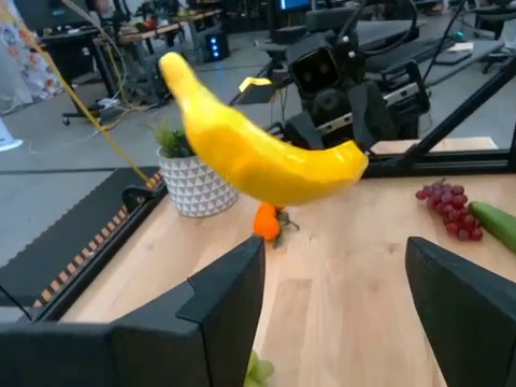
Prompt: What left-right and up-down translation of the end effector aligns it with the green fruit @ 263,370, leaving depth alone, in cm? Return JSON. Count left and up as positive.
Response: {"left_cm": 5.2, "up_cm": -23.3}

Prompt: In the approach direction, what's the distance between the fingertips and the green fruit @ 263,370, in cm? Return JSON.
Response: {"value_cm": 17.7}

